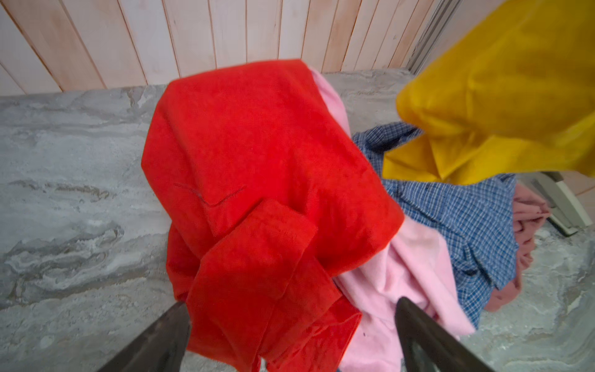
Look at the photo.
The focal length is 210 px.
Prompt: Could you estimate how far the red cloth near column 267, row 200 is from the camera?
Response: roughly 17.1 cm

